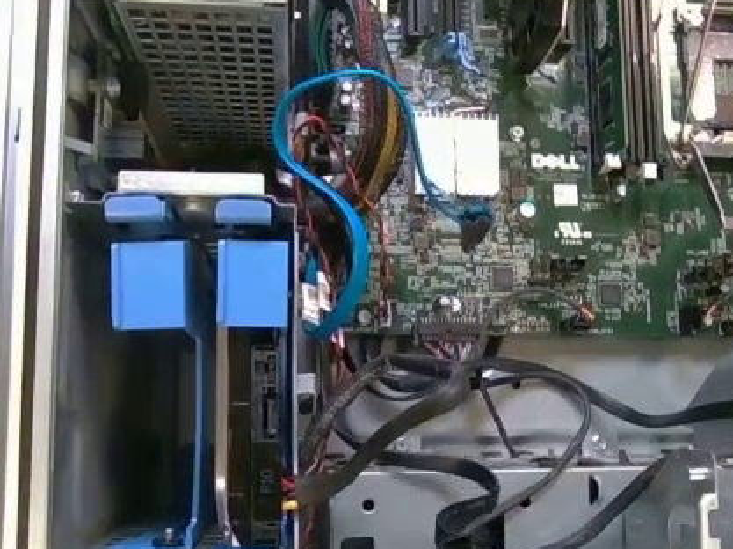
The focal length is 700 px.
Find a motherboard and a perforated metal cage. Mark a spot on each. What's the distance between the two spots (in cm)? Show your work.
Motherboard: at (670, 159), depth ≈ 37.2 cm
Perforated metal cage: at (217, 58), depth ≈ 23.9 cm
Difference in the image plane ≈ 21.8 cm
Depth difference = 37.2 - 23.9 = 13.3 cm
Distance = √(difference in the image plane² + depth difference²) = √(21.8² + 13.3²) = 25.5 cm
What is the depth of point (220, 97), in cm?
26.6
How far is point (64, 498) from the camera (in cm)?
21.0
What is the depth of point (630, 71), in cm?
36.1
